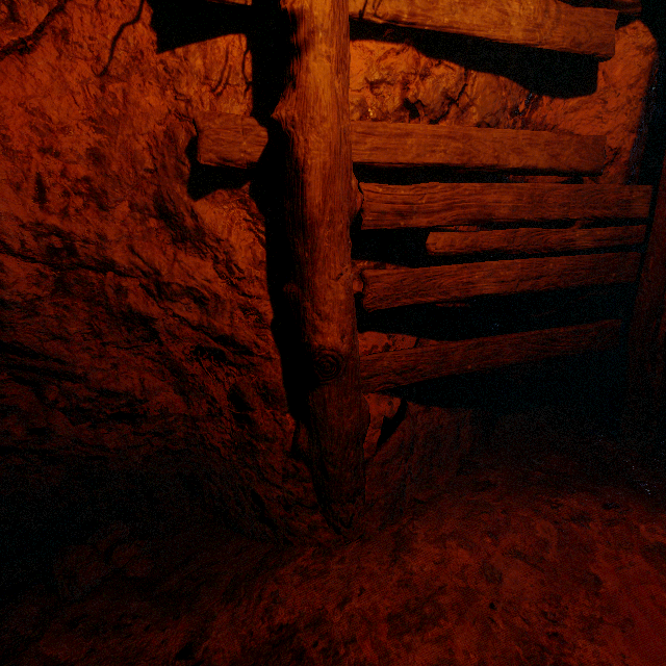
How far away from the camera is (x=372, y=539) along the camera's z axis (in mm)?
1942

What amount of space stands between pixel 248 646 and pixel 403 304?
1870mm

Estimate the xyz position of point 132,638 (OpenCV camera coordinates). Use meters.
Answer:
(-0.94, 1.43, 1.56)

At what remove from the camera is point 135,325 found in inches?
80.1

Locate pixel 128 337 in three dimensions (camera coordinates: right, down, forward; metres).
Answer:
(-1.26, 0.03, 2.05)

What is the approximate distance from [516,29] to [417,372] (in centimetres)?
211

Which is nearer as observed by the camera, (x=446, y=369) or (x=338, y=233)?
(x=338, y=233)

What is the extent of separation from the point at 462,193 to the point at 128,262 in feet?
6.73

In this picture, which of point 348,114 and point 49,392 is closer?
point 348,114

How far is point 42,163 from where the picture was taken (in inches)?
66.3

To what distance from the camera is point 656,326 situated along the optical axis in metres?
2.50

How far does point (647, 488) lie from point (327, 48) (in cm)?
317

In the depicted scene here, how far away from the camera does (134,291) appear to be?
1.99 m

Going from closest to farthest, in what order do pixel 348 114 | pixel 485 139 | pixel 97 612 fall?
1. pixel 348 114
2. pixel 97 612
3. pixel 485 139

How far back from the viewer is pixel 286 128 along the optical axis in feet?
4.74

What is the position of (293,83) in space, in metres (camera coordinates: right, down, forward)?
(-0.16, -1.05, 1.41)

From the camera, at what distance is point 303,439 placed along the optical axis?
1858 millimetres

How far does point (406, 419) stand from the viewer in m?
2.38

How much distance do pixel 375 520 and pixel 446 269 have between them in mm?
1621

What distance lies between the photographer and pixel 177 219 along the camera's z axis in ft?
6.04

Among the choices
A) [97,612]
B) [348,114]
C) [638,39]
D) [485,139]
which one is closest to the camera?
[348,114]

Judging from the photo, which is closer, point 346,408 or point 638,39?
point 346,408

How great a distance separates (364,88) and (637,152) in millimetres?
2446
